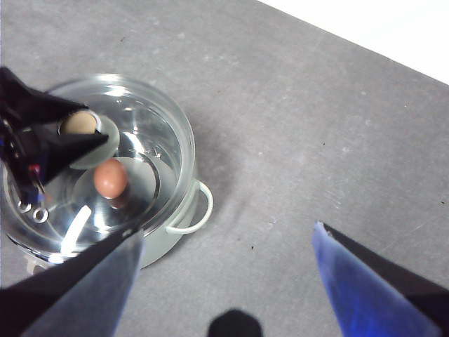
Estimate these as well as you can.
Query: If the robot shifts sideways to the camera's right, does it go toward or away from the brown egg at column 109, row 175?
Options: toward | away from
Result: away from
Query: Should a rope on the brown egg at column 109, row 175 be pulled leftwards to centre it in the frame?
Options: no | yes
Result: no
